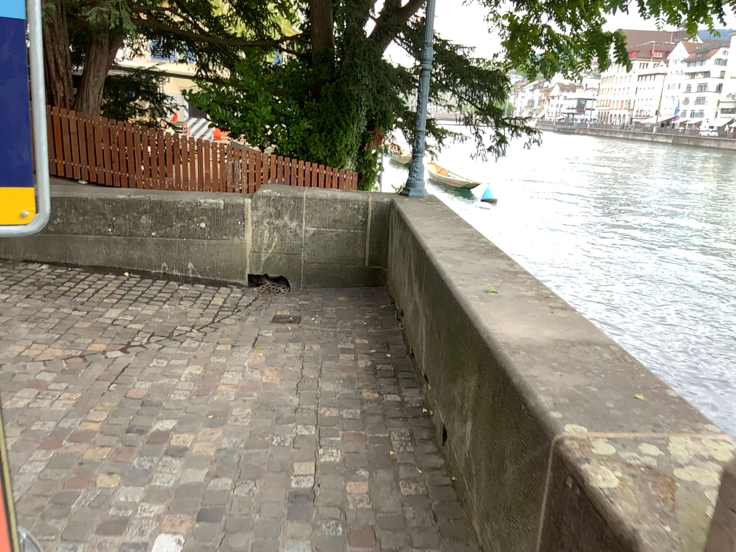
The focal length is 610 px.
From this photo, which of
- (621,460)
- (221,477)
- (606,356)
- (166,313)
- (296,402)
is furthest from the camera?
(166,313)

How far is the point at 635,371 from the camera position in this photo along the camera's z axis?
5.94ft

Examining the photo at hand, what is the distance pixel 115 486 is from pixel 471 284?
1608 mm

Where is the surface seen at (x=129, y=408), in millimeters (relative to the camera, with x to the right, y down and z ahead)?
(-1083, 614, 2855)

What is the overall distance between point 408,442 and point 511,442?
107 centimetres

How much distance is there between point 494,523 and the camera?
1832mm

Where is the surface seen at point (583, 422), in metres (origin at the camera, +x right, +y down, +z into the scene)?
(0.53, 0.35, 1.48)

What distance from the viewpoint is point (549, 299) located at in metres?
2.51

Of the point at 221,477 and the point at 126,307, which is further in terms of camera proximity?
the point at 126,307

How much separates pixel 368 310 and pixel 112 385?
212 centimetres

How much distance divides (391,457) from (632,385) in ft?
3.88

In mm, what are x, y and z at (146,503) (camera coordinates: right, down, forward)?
(-765, 806, 2178)

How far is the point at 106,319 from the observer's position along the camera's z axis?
13.2ft

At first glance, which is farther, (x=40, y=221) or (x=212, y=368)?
(x=212, y=368)

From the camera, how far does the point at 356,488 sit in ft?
7.67

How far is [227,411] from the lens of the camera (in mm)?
2895

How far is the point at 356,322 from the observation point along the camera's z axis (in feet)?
14.5

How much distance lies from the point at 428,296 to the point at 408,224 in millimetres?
1048

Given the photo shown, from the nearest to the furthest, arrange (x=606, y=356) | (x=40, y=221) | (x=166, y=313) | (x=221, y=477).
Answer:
1. (x=40, y=221)
2. (x=606, y=356)
3. (x=221, y=477)
4. (x=166, y=313)

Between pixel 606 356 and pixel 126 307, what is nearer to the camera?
pixel 606 356

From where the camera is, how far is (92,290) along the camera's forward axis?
4594mm

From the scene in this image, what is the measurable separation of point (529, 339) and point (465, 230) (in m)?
1.97

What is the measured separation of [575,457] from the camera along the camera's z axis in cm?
134
